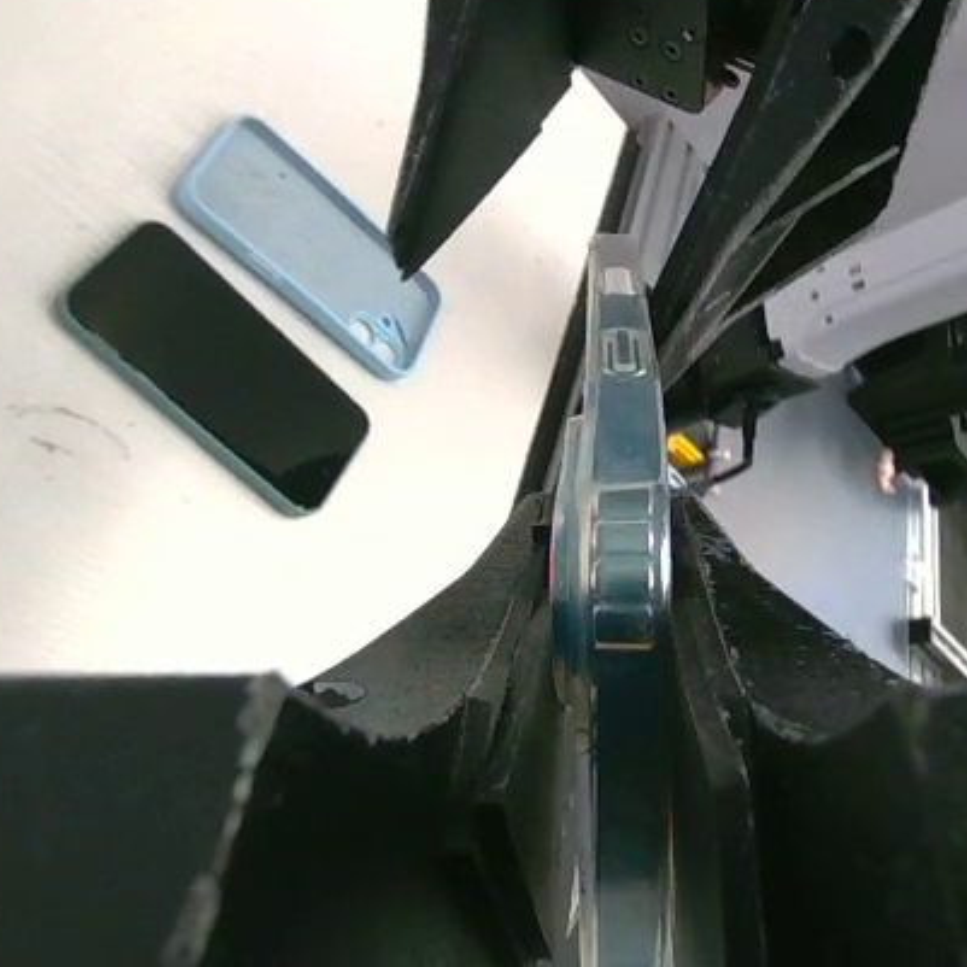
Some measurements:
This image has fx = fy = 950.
### Pushing the light blue case at <251, 194> from its right side in the image, would it travel toward the middle or the edge of the photo? Format: JSON
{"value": "the edge"}

### Looking at this photo directly, which side of the picture is the phone at <150, 309> on, right or left? Format: JSON
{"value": "left"}

